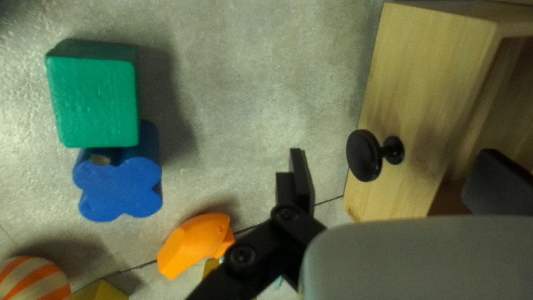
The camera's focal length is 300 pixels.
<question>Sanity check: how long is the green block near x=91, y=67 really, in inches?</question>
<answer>1.9</answer>
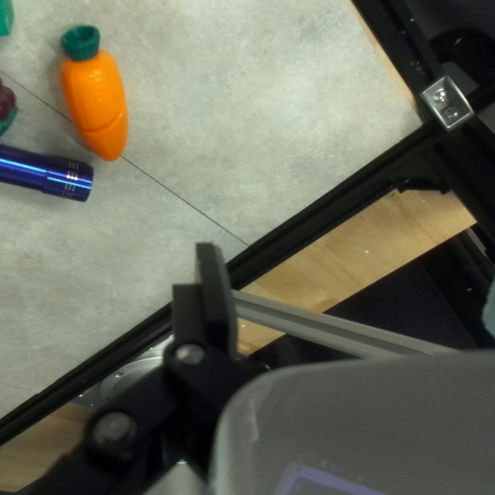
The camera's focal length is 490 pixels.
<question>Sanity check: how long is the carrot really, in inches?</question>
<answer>3.1</answer>
